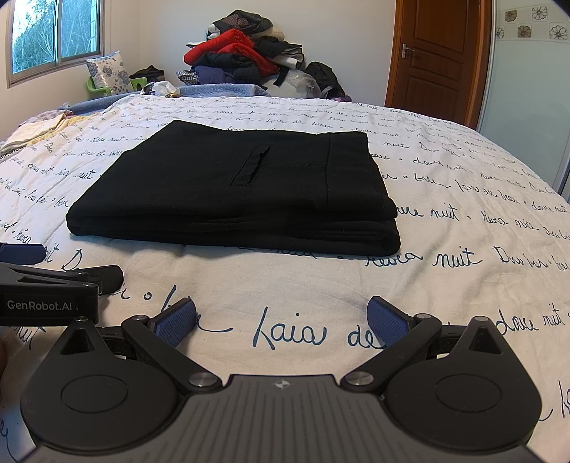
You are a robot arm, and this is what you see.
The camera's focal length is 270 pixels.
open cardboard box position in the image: open cardboard box not visible
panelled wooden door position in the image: (438, 53)
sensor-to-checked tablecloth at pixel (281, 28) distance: not in the image
